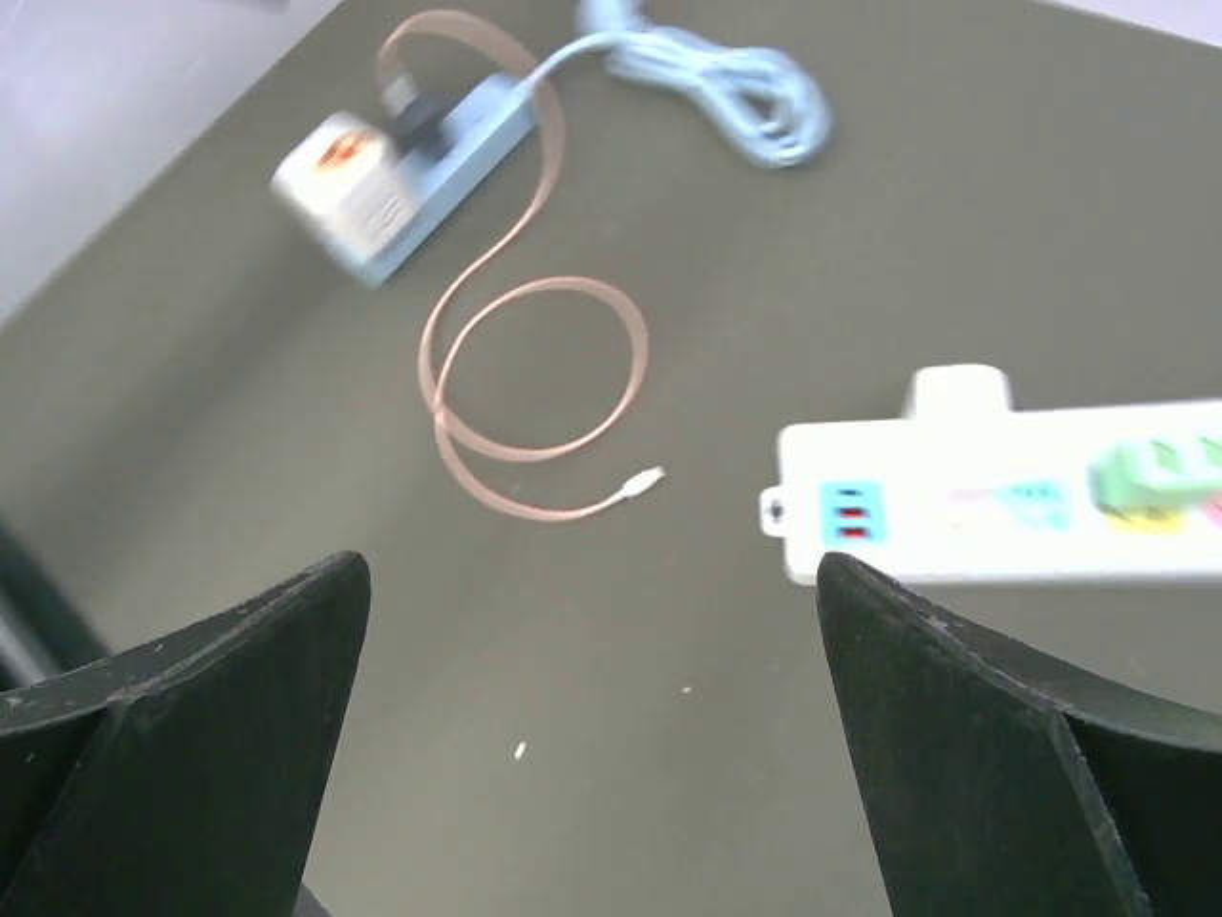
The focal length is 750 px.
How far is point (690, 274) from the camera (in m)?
0.470
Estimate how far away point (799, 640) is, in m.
0.372
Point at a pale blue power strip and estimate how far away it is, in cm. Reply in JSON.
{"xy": [489, 123], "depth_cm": 51.9}
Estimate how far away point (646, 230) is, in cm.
49.0
